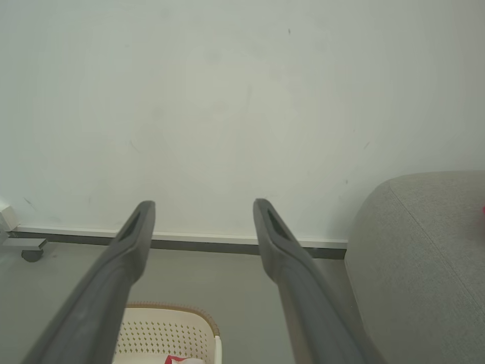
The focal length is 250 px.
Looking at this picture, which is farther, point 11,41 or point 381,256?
point 11,41

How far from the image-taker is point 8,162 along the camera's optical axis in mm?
691

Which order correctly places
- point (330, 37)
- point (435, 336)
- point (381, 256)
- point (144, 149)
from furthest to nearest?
point (144, 149) → point (330, 37) → point (381, 256) → point (435, 336)

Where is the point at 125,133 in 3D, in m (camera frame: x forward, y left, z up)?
(0.621, 0.305, 0.128)

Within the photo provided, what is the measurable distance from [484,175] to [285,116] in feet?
1.187

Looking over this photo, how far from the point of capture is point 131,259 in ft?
0.269

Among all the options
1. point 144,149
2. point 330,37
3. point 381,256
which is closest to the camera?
point 381,256

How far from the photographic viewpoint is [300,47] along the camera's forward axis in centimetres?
51.9

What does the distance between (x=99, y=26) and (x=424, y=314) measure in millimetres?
764

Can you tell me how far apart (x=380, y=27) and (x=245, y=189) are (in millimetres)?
423

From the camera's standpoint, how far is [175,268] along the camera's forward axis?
702mm

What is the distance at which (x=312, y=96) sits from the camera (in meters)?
0.554

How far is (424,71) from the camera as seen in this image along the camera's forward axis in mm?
517

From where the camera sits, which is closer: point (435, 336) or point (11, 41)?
point (435, 336)

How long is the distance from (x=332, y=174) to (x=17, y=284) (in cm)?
96.2

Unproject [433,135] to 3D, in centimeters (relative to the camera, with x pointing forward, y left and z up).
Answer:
(56.6, -40.1, 9.6)

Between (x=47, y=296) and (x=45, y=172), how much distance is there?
1.220 ft

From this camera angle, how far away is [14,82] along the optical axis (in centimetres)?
58.8

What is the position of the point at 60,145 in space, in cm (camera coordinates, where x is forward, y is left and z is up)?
(65.1, 51.9, 10.7)

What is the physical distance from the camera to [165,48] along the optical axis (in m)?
0.536

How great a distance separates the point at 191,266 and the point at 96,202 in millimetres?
362

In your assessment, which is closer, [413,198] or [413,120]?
[413,198]

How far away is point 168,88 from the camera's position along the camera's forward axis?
56.9 cm
